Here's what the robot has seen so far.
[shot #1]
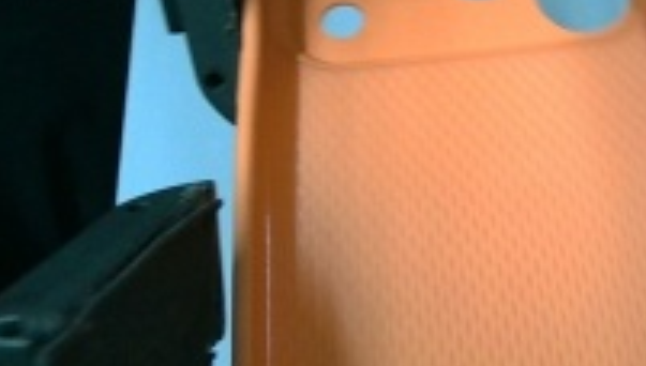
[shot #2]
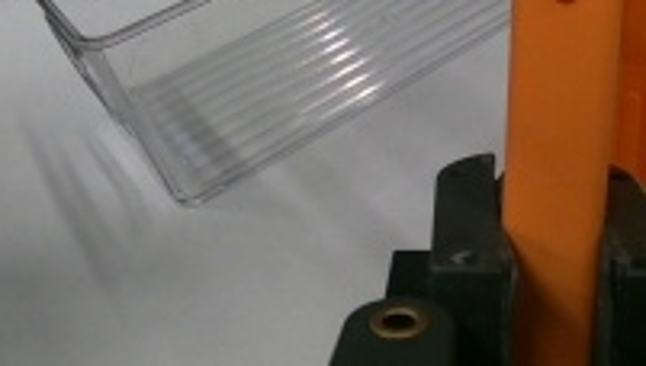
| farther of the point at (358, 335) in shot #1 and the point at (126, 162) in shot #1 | point at (126, 162) in shot #1 |
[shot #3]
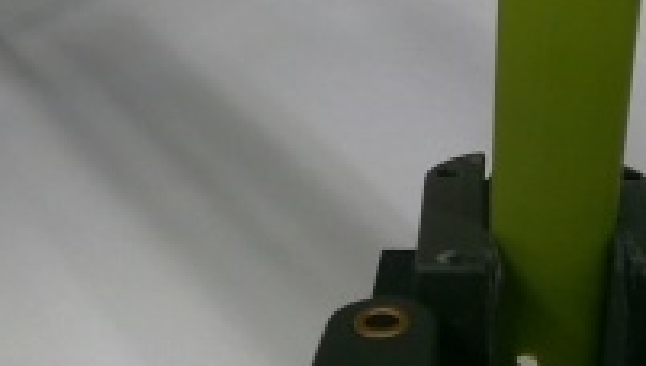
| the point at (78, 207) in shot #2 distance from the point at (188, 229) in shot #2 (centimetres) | 5.2 |
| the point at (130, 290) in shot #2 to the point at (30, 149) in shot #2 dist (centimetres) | 11.2 |
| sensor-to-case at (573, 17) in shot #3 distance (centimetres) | 6.9 |
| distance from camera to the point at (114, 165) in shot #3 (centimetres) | 22.5 |
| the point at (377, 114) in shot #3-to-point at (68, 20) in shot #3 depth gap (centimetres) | 5.2 |
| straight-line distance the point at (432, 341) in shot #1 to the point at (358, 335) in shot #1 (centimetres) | 1.1 |
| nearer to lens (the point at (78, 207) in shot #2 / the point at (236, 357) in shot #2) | point at (236, 357) in shot #2 |
